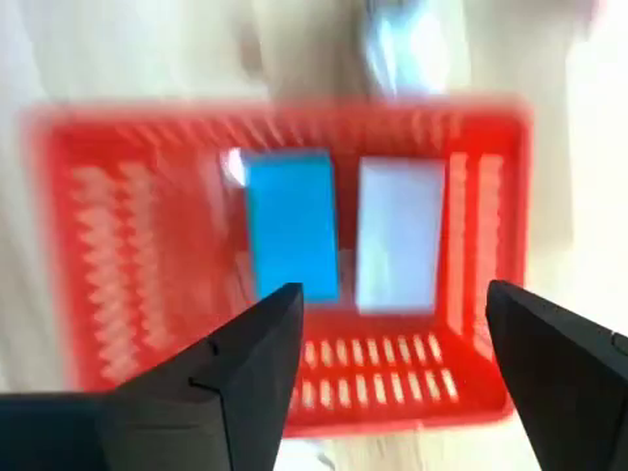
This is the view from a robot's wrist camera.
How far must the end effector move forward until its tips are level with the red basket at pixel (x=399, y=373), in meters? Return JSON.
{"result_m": 0.054}

